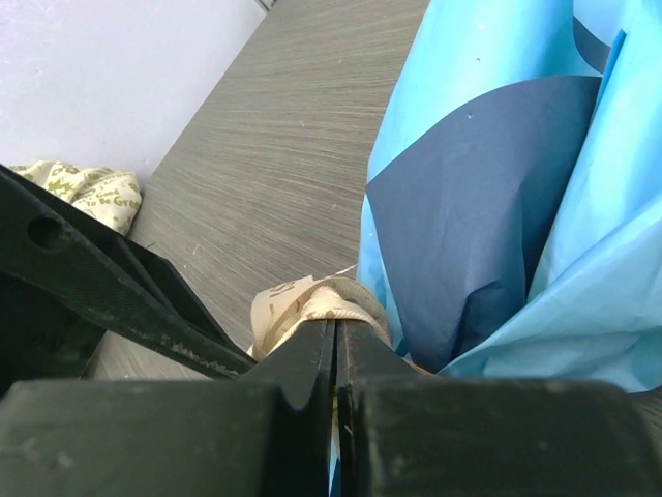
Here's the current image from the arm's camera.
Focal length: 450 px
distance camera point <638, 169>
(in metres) 0.101 m
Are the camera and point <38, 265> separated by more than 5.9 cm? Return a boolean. True
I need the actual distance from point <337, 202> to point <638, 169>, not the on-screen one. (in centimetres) 21.3 cm
